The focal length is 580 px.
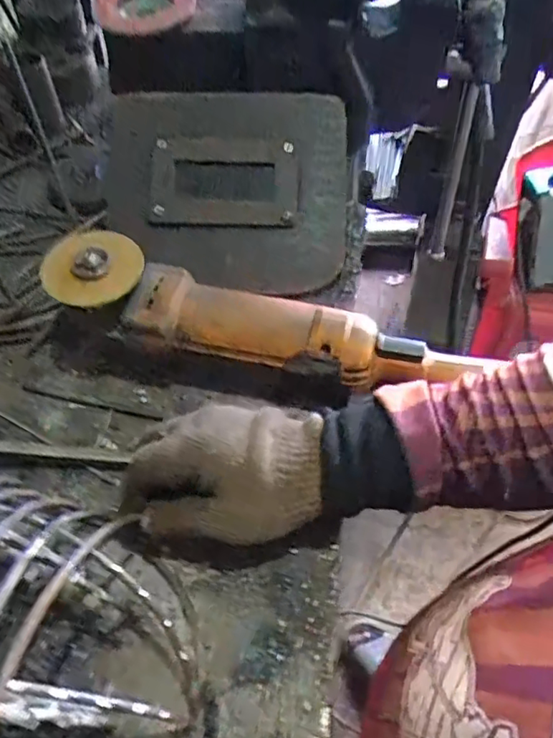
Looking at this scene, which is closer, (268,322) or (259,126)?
(268,322)

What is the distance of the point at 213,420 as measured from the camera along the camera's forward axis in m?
0.36

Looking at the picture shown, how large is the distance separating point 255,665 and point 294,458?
127 mm

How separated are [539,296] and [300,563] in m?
1.28

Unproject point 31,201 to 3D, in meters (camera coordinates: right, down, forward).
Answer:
(-0.259, -0.177, 0.608)

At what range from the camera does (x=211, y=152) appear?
52.8 centimetres

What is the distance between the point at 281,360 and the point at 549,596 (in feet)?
0.77

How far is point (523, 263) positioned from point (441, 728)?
4.425ft

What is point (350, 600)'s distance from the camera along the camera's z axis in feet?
4.08

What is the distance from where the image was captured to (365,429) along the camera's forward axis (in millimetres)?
344

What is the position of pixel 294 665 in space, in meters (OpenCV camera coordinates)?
(0.011, 0.178, 0.345)

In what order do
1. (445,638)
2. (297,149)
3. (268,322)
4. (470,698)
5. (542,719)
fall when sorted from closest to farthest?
(542,719) → (470,698) → (445,638) → (268,322) → (297,149)

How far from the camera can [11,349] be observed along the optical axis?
19.36 inches

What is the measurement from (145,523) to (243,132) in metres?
0.35

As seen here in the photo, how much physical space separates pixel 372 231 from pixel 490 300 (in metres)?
0.43

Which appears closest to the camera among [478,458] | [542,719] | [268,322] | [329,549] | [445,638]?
[542,719]

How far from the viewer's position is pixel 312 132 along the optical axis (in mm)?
521

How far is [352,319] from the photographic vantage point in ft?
1.40

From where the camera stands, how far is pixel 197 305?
434 millimetres

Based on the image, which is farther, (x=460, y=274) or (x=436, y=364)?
(x=460, y=274)

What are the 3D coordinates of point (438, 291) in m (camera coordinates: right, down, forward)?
(0.448, -0.216, 1.598)

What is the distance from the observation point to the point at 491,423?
331 mm

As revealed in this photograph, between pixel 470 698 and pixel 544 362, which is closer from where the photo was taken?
pixel 470 698
